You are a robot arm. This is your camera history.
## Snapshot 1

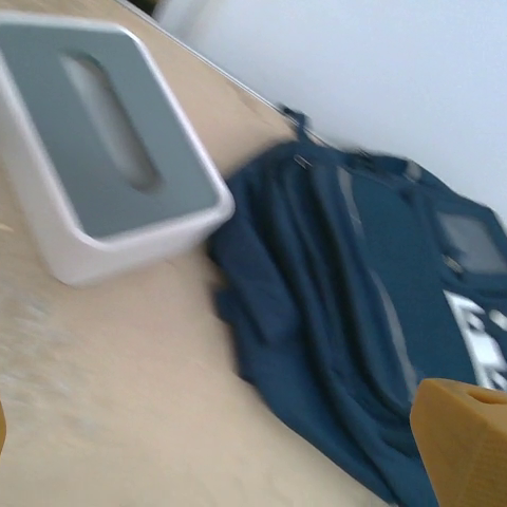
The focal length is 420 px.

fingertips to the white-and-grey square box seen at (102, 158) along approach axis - 18.9 centimeters
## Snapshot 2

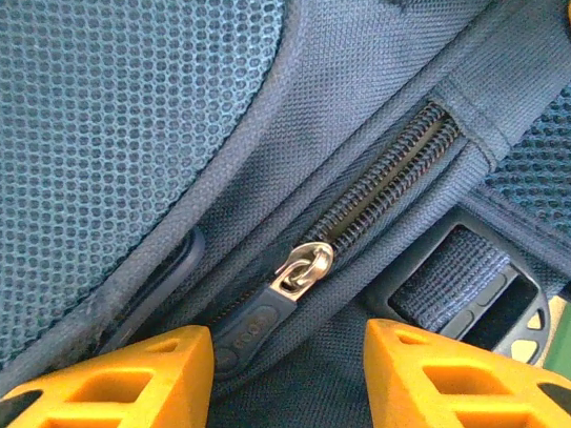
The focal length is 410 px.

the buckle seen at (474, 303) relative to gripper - 4.2 centimeters right, 0.8 centimeters up and 0.5 centimeters forward
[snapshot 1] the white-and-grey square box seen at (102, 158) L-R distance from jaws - 6.6 centimeters left
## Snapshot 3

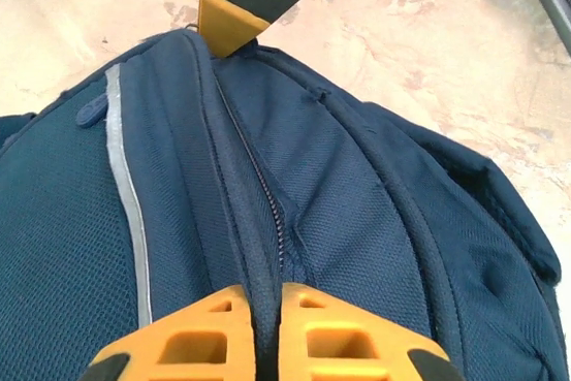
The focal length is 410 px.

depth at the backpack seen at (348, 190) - 13.1 centimeters
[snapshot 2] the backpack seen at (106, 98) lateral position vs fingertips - 3.1 centimeters left
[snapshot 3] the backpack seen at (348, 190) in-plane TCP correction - 2.5 centimeters right and 0.5 centimeters up
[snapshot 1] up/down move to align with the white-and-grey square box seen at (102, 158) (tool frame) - 1.1 centimeters up
